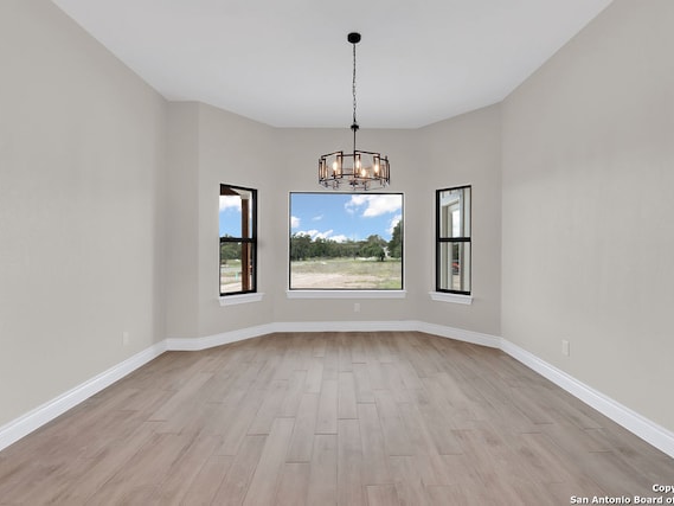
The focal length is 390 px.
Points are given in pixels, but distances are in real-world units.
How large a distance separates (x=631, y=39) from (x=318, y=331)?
461 centimetres

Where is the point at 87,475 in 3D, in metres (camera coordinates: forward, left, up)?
(2.14, 1.34, -1.20)

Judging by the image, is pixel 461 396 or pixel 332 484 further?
pixel 461 396

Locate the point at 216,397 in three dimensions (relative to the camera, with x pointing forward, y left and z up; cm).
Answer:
(323, 99, -119)

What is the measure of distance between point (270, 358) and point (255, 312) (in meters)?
1.17

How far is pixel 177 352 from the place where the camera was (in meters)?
4.61

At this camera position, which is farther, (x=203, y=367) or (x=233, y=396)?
(x=203, y=367)

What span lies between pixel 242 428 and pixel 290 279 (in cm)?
317

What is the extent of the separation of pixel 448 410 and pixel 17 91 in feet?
12.0

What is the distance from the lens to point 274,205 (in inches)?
220

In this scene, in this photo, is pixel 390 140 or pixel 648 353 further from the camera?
pixel 390 140

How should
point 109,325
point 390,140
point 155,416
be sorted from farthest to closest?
point 390,140, point 109,325, point 155,416

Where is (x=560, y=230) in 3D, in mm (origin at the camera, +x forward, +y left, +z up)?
(3362, -1994, 200)

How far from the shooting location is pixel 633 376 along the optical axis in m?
2.51

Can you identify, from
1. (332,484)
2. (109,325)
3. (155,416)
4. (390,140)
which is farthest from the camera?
(390,140)

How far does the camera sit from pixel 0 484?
2.07 metres

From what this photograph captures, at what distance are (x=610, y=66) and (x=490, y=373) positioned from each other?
2.76 meters

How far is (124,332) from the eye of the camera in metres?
3.84

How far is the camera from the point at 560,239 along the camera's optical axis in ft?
11.0

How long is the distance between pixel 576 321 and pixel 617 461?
1.23 m

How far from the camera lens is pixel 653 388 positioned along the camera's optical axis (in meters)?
2.35

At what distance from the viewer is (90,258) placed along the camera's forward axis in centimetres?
330

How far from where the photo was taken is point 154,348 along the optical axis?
174 inches
